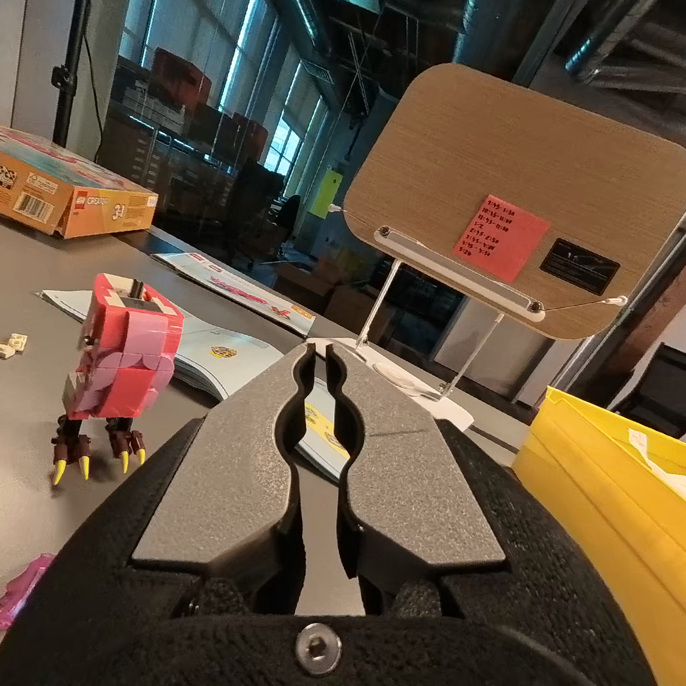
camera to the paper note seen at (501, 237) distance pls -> That's 47.6 cm.
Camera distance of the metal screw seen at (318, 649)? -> I'd say 4.9 cm.
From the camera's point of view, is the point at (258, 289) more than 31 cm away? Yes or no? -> Yes.
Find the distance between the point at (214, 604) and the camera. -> 5.3 cm or so.
